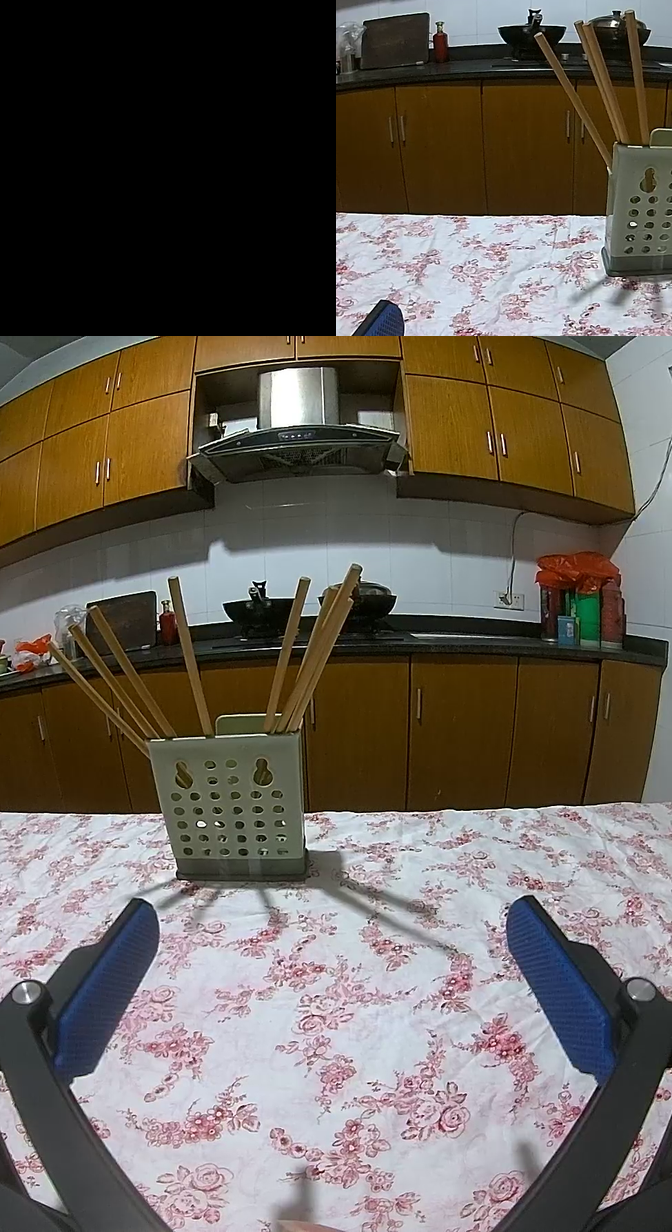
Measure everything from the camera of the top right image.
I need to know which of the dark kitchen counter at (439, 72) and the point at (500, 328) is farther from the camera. The dark kitchen counter at (439, 72).
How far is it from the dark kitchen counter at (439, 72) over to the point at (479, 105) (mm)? 241 millimeters.
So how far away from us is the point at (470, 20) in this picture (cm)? 195.9 centimeters.
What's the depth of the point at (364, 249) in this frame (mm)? 440 millimeters.
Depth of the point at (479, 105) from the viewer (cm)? 151.8 centimeters.
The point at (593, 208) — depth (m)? 1.610 meters.
